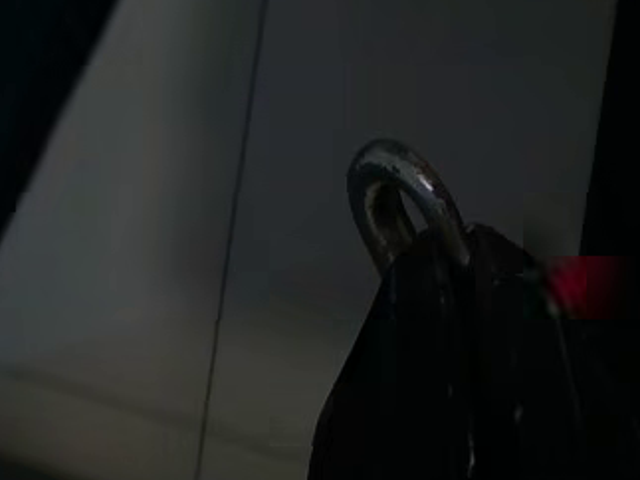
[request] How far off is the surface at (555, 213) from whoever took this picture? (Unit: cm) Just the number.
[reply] 59.2
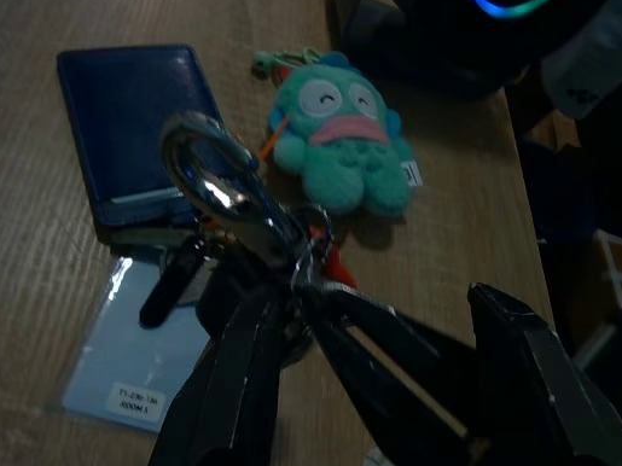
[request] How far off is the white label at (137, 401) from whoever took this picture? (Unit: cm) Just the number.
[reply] 19.6
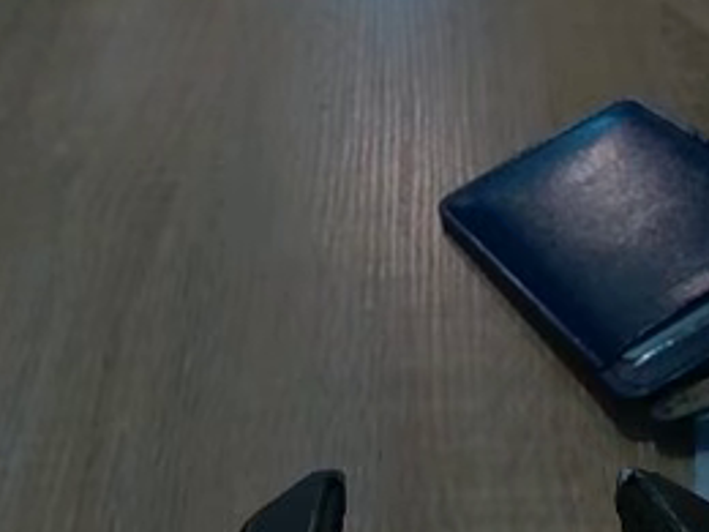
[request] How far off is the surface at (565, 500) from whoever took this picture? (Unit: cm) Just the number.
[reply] 22.2
